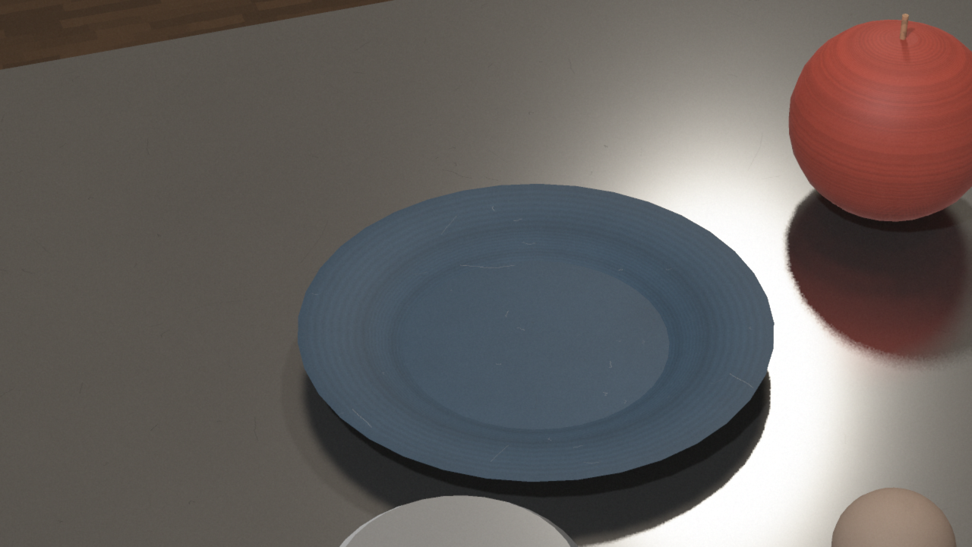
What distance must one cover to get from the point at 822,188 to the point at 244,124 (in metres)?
0.254

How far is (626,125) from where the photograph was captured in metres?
0.926

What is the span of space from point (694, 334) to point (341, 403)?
0.137m

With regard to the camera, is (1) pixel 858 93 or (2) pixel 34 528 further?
(1) pixel 858 93

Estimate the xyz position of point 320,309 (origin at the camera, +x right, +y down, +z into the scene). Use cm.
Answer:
(-6.2, 1.4, 80.4)

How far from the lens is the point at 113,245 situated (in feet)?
2.822

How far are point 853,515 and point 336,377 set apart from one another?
0.198 meters

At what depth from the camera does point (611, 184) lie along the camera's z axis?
2.922 ft

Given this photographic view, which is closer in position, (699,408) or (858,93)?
(699,408)

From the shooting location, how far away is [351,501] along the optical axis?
0.740 metres

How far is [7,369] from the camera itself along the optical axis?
79.8 cm

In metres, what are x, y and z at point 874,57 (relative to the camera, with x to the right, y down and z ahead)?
(0.150, -0.084, 0.828)

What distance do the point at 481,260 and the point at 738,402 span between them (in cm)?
13.3

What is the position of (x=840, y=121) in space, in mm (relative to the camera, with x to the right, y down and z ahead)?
(137, -59, 826)

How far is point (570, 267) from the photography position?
83.9cm

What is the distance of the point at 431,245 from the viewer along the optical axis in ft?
2.757

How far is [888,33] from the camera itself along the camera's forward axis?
838 millimetres

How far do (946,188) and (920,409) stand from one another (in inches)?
4.07

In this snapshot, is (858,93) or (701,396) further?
(858,93)

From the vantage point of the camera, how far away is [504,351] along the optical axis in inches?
31.40

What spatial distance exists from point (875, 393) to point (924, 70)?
0.431 ft
